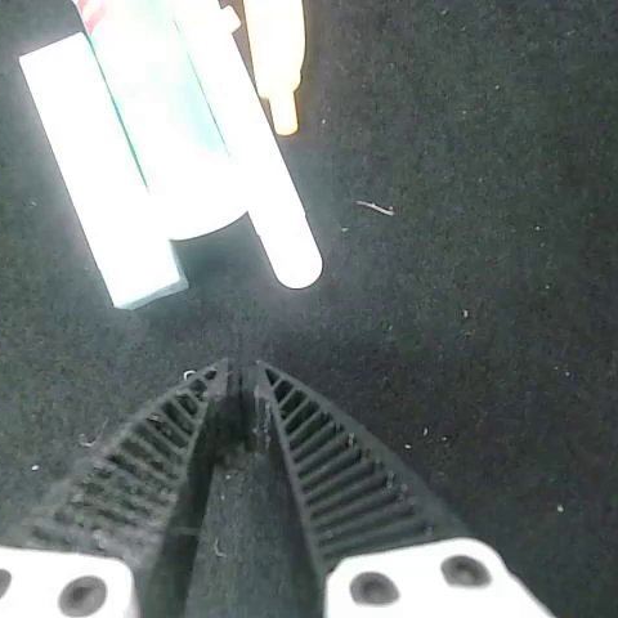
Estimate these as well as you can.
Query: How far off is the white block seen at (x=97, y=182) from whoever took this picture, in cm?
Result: The distance between the lens and the white block seen at (x=97, y=182) is 15.1 cm.
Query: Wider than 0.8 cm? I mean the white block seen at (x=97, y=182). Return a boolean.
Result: True
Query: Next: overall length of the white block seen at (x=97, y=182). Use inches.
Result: The longest visible dimension of the white block seen at (x=97, y=182) is 2.9 in.
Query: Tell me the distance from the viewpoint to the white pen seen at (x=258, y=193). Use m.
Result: In camera coordinates, the white pen seen at (x=258, y=193) has a depth of 0.148 m.
